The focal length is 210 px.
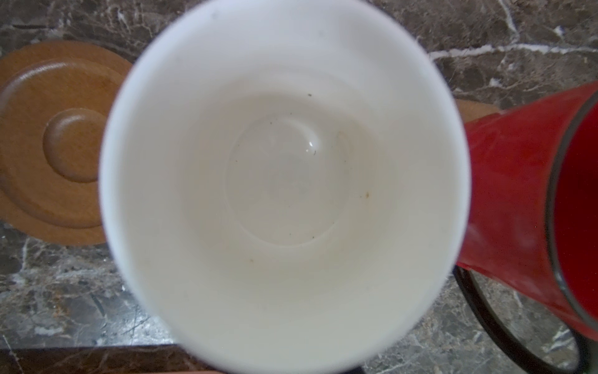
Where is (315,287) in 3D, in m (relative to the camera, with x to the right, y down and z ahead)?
(0.007, 0.036, 0.080)

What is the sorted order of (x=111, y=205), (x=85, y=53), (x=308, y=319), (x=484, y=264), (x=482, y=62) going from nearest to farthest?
1. (x=111, y=205)
2. (x=308, y=319)
3. (x=484, y=264)
4. (x=85, y=53)
5. (x=482, y=62)

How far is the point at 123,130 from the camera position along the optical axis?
4.3 cm

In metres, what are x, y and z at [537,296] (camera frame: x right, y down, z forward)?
(0.093, 0.040, 0.081)

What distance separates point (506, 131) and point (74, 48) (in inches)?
8.77

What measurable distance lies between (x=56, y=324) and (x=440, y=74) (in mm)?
311

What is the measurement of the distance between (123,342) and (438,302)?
0.762 ft

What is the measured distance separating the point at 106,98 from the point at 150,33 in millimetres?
48

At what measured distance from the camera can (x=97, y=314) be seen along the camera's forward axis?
0.137 m

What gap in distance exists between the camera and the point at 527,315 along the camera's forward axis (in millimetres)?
182

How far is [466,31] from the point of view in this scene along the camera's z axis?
162 millimetres

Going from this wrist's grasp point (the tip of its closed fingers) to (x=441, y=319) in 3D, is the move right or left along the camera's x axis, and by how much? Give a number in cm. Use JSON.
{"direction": "right", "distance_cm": 11.7}

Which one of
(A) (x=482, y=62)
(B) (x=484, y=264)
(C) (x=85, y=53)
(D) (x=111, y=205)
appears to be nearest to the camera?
(D) (x=111, y=205)

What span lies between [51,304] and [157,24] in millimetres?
179

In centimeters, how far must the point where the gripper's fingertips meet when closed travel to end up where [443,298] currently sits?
14.5

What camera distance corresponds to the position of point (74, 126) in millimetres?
124

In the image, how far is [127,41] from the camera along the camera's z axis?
0.132 metres

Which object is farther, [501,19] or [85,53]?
[501,19]

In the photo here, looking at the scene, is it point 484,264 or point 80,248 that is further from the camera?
point 80,248

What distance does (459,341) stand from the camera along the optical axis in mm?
174

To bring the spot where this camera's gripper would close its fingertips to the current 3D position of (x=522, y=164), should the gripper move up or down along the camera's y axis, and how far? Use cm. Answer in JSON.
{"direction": "up", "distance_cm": 5.8}

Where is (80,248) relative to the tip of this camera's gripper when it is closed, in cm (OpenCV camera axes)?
(-13.8, -1.3, 3.9)

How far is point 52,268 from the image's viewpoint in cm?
13.2

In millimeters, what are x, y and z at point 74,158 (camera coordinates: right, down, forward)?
(-133, -15, 125)

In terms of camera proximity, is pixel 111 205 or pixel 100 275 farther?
pixel 100 275

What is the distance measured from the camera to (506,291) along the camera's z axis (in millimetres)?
178
